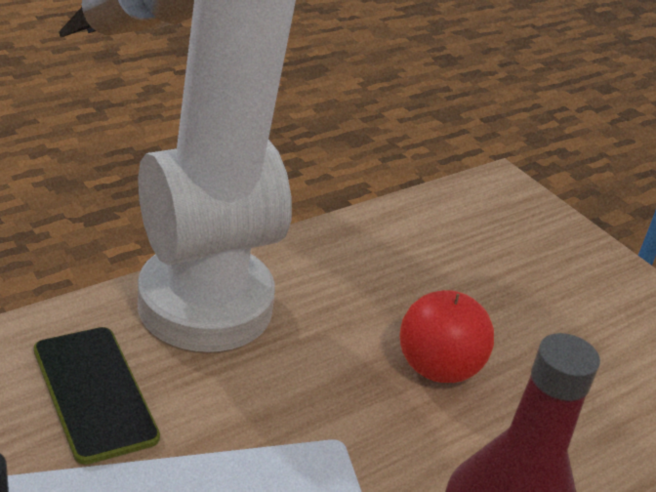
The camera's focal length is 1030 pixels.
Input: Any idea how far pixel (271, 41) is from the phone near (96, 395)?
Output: Around 0.32 m.
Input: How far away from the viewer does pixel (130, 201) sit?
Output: Roughly 2.09 m from the viewpoint.
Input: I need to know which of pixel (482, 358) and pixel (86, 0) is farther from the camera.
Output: Pixel (86, 0), I'd say.
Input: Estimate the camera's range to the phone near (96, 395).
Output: 0.84 m, roughly.
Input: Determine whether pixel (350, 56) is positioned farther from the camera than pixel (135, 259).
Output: yep
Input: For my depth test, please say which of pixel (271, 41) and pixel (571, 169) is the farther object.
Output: Pixel (571, 169) lies farther out.
